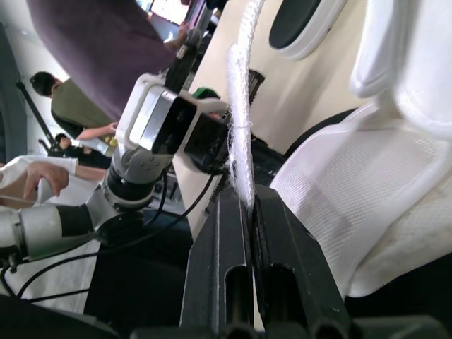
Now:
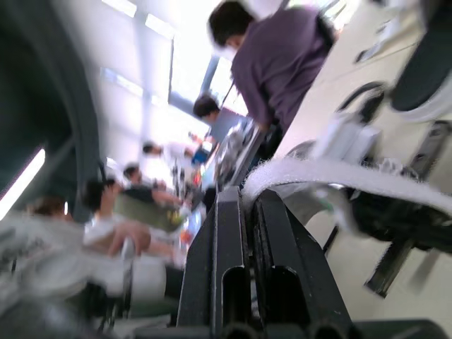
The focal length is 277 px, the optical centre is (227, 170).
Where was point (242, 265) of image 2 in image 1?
on the gripper
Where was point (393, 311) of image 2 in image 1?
hidden
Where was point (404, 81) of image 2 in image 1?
[281, 12]
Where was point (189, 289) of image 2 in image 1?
on the gripper
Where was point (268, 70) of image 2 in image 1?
out of view
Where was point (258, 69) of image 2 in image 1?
out of view
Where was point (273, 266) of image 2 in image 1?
on the gripper
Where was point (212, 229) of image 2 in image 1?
on the gripper
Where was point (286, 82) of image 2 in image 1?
out of view
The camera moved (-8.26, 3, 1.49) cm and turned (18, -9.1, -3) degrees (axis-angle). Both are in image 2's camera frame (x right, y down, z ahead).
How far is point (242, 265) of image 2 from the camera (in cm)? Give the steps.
Same point in image 1: it moves with the camera, so can't triangulate
Depth ≈ 6.0 cm
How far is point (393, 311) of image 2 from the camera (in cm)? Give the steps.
Same point in image 1: hidden, so can't triangulate
Depth ≈ 20.9 cm
